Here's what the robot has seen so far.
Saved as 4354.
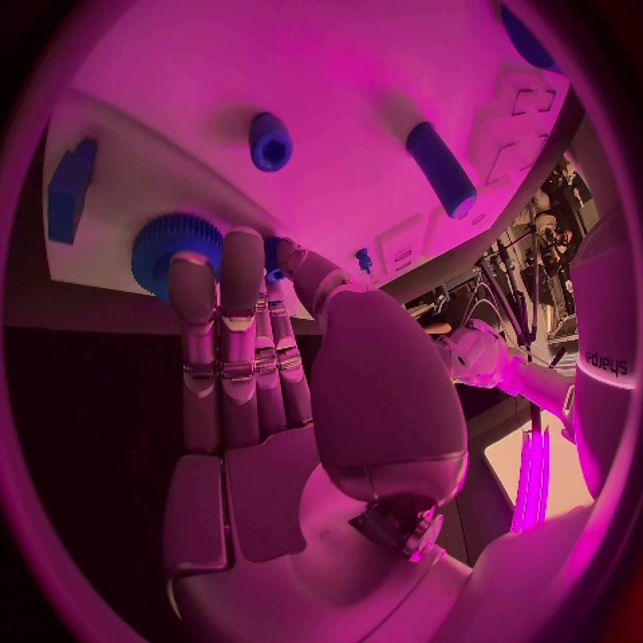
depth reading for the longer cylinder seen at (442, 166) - 2.1 inches
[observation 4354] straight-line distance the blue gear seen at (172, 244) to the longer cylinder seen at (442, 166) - 5.0 inches
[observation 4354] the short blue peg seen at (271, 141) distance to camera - 1.7 inches
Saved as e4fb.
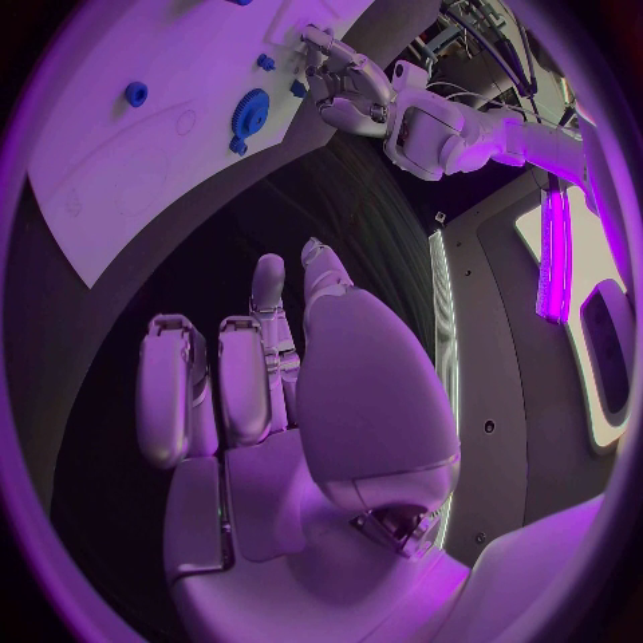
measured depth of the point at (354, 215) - 41.6 inches
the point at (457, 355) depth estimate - 51.1 inches
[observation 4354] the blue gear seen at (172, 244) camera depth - 2.8 inches
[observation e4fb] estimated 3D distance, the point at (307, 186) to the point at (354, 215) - 14.3 inches
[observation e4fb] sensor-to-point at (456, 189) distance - 83.8 inches
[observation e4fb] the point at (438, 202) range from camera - 92.2 inches
